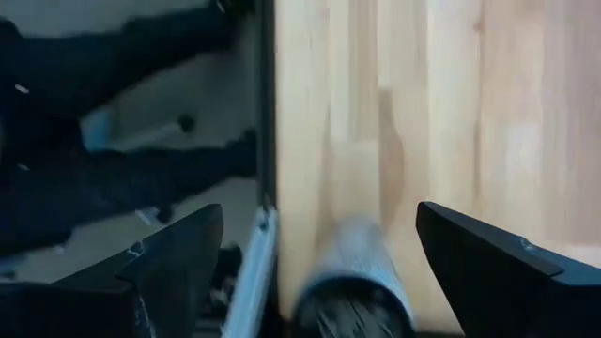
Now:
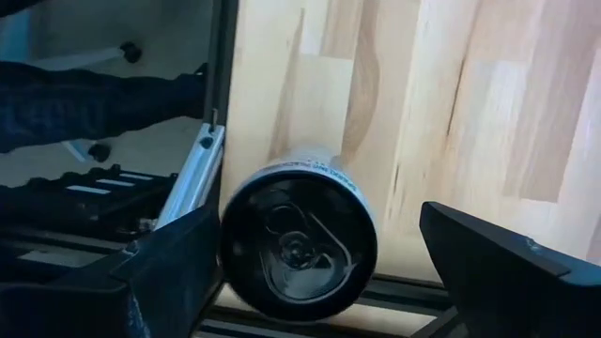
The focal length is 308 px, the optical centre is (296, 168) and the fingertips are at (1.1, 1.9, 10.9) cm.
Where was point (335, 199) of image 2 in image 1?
[380, 297]
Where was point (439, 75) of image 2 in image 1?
[457, 144]
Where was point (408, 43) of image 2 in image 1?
[423, 120]
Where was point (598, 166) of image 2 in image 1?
out of view
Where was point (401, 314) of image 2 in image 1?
out of view
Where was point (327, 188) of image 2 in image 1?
[373, 289]
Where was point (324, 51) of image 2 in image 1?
[351, 137]
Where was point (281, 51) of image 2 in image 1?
[314, 143]
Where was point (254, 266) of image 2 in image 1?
out of view
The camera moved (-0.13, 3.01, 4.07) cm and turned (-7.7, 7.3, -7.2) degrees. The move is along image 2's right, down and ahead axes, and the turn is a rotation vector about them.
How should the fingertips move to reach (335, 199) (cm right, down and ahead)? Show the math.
In image 1: (380, 297)
Lens distortion: small
Without the rotation = (380, 297) rotated by (7.7, -7.3, 7.2) degrees = (323, 255)
Disparity in y = 255 - 199 = 56 px
Pixels from centre = 255 - 168 = 87 px
Depth = (focal length · move down - pixels from centre · move ahead) / disparity = (308 · 3.01 - 87 · 4.07) / 56 = (927.08 - 354.09) / 56 = 572.99 / 56 = 10.2 cm
Right of the camera = (x - centre x) · depth / focal length = (335 - 296) · 10.2 / 308 = 1.3 cm
Down from the camera = (y - centre y) · depth / focal length = (199 - 168) · 10.2 / 308 = 1.0 cm
Offset = (right, down, depth) - fingertips = (1.3, 1.0, 10.2) - (1.1, 1.9, 10.9) = (0.2, -0.9, -0.7) cm
Would closing now pinch that exact spot? maybe
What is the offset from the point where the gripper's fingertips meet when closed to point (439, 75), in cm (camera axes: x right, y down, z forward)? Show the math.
In image 1: (457, 144)
Lens distortion: small
Without the rotation = (457, 144) rotated by (7.7, -7.3, 7.2) degrees = (416, 122)
Disparity in y = 122 - 75 = 47 px
Pixels from centre = 122 - 168 = -46 px
Depth = (focal length · move down - pixels from centre · move ahead) / disparity = (308 · 3.01 - (-46) · 4.07) / 47 = (927.08 - (-187.22)) / 47 = 1114.3 / 47 = 23.7 cm
Right of the camera ≈ 11.1 cm
Down from the camera ≈ -7.2 cm
Offset = (right, down, depth) - fingertips = (11.1, -7.2, 23.7) - (1.1, 1.9, 10.9) = (10.0, -9.1, 12.8) cm
Would closing now pinch that exact spot? no
